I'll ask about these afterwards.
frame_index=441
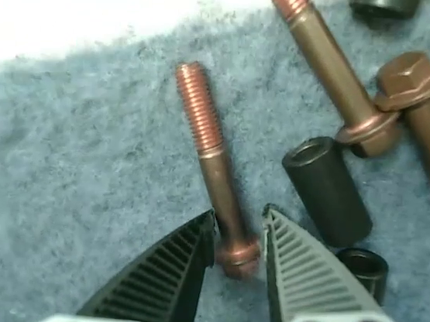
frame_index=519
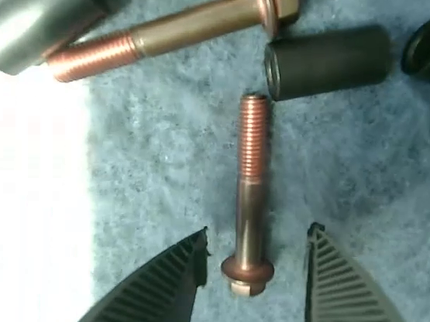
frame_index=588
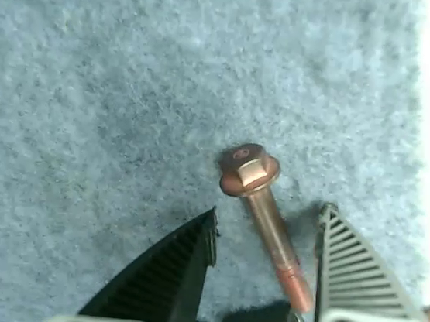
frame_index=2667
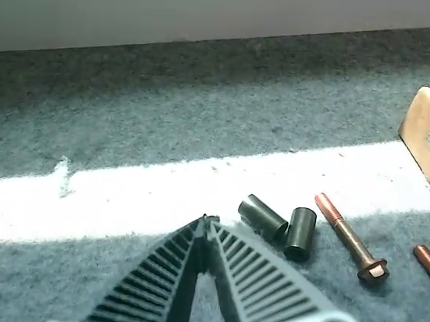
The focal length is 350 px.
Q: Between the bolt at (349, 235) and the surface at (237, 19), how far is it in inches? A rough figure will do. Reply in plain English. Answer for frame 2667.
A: Looks like 12 inches.
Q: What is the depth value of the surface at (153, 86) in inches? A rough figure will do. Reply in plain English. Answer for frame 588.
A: I'd estimate 5 inches.
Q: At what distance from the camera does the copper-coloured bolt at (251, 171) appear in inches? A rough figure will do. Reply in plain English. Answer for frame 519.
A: Maybe 5 inches.
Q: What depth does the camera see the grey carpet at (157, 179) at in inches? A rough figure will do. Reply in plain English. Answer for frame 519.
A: 5 inches, roughly.
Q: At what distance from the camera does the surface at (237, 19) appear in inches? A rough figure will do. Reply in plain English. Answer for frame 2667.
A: I'd say 17 inches.
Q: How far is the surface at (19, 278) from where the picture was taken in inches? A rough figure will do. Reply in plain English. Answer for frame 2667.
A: That's 9 inches.
